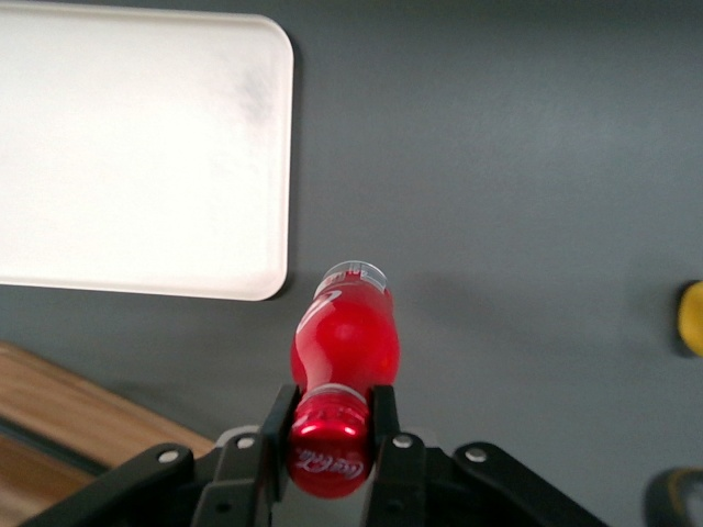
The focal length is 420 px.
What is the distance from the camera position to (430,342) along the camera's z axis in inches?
17.73

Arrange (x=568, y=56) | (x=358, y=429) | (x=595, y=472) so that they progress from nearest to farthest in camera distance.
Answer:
(x=358, y=429) → (x=568, y=56) → (x=595, y=472)

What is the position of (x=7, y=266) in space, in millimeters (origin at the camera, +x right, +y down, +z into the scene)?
(-366, 2, 439)

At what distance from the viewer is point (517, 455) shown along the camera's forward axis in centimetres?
47.1

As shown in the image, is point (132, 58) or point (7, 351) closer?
point (132, 58)

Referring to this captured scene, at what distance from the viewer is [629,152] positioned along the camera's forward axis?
1.370ft

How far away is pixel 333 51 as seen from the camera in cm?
40.4

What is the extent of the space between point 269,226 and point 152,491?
35.3 centimetres

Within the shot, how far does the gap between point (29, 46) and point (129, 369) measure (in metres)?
0.335

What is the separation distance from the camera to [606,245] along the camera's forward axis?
0.433 m

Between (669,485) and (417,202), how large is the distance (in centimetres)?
42.9

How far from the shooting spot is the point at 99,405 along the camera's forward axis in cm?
43.0

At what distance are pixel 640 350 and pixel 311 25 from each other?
0.476 m

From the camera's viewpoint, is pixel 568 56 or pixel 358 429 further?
pixel 568 56

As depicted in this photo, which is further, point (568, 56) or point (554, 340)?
point (554, 340)

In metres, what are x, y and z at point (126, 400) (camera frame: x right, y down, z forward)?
(-0.249, 0.148, 0.455)

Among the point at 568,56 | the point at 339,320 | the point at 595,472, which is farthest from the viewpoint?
the point at 595,472

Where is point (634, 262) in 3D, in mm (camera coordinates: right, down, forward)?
(288, -1, 435)

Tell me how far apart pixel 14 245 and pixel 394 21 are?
17.58 inches

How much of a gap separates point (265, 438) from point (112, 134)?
414 mm

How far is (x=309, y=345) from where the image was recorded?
172 mm

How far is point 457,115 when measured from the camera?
1.357ft

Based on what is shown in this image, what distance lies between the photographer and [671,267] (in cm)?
43.6
